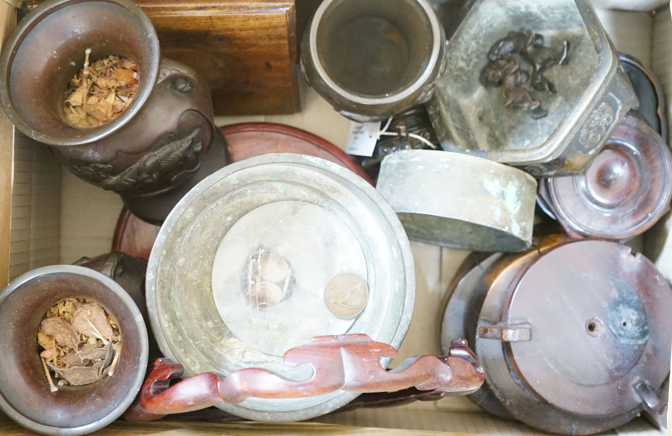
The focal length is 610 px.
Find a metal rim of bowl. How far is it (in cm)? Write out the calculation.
Pixel: (232, 171)
Opposite edges: (149, 262), (413, 280)
Size in pixels = sqrt((413 - 149)**2 + (280 - 262)**2) = 265 px
Actual size ~ 17.5 cm
Depth = focal length * actual size / size in pixels = 610 * 17.5 / 265 = 40.3 cm
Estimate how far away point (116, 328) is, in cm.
43.2
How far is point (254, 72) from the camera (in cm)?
51.9
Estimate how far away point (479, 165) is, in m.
0.461
